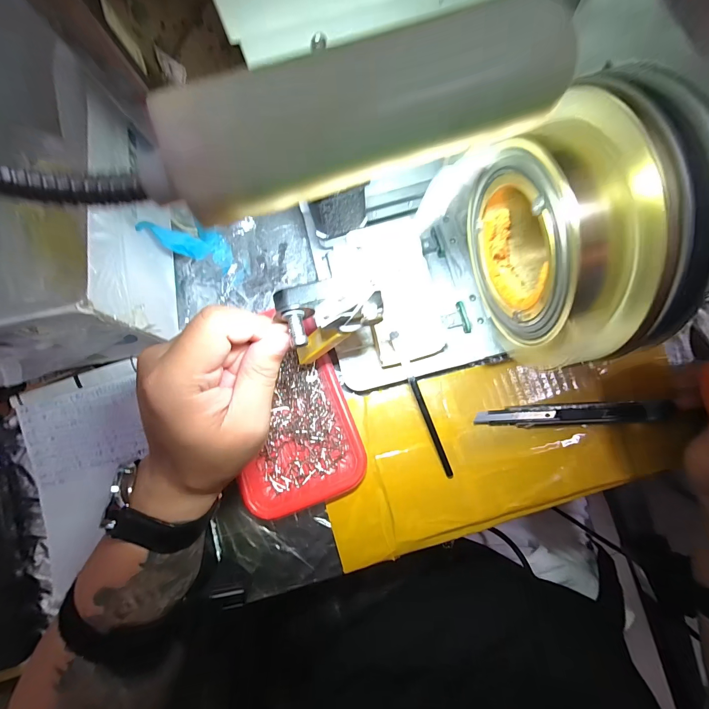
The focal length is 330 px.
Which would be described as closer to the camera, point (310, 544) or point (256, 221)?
point (310, 544)

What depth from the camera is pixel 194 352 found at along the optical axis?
164 millimetres

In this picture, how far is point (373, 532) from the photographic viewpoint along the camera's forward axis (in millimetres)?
276

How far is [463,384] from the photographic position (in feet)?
0.957

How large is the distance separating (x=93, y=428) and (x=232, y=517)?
0.153 metres

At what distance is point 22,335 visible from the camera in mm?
206

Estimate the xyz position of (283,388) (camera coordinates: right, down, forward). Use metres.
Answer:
(-0.064, 0.030, 0.298)

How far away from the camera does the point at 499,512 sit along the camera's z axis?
0.894ft

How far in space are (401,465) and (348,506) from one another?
56mm

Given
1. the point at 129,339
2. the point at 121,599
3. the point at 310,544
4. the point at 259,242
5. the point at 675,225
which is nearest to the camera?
the point at 675,225

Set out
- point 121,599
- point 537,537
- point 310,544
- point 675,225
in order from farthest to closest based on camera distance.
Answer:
point 537,537, point 310,544, point 121,599, point 675,225

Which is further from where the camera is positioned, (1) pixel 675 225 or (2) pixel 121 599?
(2) pixel 121 599

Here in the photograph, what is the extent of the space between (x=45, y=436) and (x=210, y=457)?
229 mm

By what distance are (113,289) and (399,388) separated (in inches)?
8.99

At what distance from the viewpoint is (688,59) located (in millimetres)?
107

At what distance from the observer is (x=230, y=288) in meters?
0.326

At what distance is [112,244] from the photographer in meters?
0.229

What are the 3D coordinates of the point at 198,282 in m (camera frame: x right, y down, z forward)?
(-0.156, -0.072, 0.330)

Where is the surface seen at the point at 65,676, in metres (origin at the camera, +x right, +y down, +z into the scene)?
(-0.184, 0.205, 0.210)

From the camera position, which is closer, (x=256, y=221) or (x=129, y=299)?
(x=129, y=299)

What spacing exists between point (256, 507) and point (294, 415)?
7.9cm

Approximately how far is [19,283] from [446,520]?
0.432m

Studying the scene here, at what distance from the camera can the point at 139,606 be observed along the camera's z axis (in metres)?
0.213
